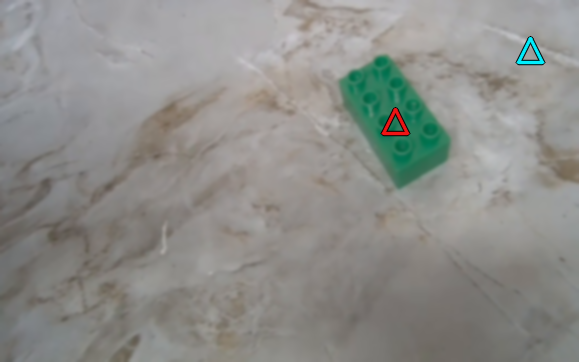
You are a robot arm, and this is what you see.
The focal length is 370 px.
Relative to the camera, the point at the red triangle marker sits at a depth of 18.3 cm.
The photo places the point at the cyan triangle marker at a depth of 20.3 cm.
